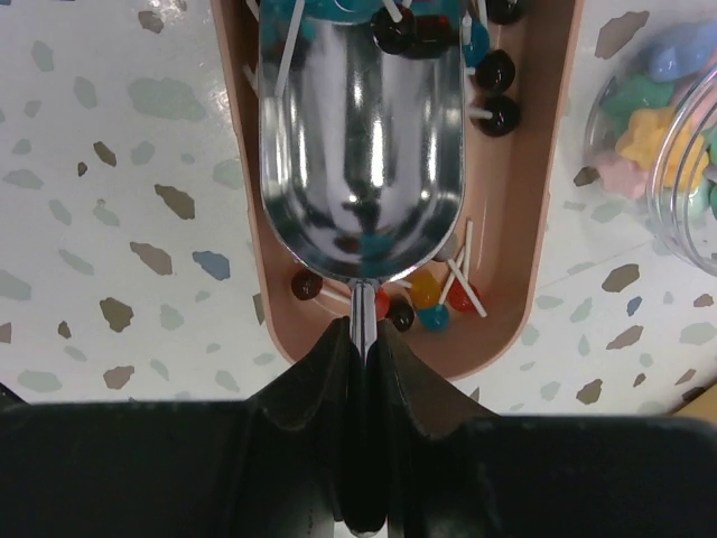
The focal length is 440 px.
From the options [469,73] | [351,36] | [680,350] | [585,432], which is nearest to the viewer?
[585,432]

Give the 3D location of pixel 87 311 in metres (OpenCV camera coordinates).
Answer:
(-0.133, 0.017, 0.208)

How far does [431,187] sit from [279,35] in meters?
0.064

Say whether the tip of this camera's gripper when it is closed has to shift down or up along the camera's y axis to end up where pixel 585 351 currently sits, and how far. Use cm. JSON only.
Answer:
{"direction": "down", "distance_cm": 2.3}

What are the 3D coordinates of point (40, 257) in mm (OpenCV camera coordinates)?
(-145, -8, 193)

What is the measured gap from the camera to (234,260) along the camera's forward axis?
0.656ft

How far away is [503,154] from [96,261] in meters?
0.182

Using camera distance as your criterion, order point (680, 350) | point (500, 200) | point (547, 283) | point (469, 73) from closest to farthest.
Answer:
point (469, 73) → point (500, 200) → point (547, 283) → point (680, 350)

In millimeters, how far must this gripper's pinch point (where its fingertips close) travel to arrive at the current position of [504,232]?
78

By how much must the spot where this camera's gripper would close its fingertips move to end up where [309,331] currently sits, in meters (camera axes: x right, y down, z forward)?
(-0.023, 0.006, 0.041)

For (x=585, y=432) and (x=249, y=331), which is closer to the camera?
(x=585, y=432)

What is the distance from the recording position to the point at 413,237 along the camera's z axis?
13.8 centimetres

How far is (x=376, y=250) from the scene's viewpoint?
135 millimetres

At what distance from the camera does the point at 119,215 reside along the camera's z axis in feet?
0.611

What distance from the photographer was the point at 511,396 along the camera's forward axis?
9.97 inches

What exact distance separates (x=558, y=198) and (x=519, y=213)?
36mm

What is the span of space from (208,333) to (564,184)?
180 millimetres

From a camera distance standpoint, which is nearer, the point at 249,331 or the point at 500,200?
the point at 500,200

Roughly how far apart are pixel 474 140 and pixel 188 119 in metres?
0.111

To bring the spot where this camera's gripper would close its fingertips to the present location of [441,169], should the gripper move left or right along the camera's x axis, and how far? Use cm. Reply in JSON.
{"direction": "right", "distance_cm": 2.5}

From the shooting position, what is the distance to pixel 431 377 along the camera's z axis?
0.094 metres

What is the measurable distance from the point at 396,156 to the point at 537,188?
5.4 cm

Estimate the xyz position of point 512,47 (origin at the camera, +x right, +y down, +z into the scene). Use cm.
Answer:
(5.1, -8.1, 15.5)

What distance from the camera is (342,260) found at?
0.433 feet

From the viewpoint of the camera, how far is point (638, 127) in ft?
0.499

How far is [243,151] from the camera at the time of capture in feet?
0.455

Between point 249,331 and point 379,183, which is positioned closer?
point 379,183
